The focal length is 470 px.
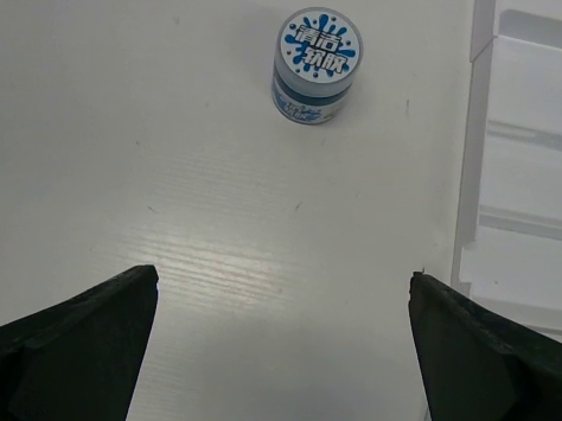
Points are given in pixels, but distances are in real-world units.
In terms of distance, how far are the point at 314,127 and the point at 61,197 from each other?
213mm

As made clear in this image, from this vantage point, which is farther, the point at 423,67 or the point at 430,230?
the point at 423,67

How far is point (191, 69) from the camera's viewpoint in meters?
0.404

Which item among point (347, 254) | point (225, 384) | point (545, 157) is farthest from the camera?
point (545, 157)

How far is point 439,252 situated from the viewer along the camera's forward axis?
384 millimetres

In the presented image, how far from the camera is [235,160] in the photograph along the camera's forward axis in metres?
0.389

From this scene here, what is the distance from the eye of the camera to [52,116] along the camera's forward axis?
1.271 feet

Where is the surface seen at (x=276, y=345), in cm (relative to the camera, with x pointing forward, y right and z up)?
(36.0, -0.3, -10.6)

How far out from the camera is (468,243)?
37.4 cm

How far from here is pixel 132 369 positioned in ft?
0.428

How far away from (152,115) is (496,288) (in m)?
0.320

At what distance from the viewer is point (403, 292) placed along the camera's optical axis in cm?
37.5

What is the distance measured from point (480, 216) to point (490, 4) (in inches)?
7.49

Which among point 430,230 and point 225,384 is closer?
point 225,384

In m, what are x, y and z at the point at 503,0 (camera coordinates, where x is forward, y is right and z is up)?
(0.440, 0.212, 0.200)

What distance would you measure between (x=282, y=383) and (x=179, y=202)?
16.5 centimetres

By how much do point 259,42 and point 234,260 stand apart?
0.631 ft

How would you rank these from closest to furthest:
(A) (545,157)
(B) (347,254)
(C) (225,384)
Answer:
(C) (225,384) → (B) (347,254) → (A) (545,157)

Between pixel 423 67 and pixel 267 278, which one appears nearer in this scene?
pixel 267 278

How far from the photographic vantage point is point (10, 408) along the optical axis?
0.077m

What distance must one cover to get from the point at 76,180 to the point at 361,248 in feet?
0.772

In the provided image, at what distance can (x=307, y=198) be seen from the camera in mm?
386

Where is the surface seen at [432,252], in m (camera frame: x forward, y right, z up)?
(0.383, 0.126, -0.035)
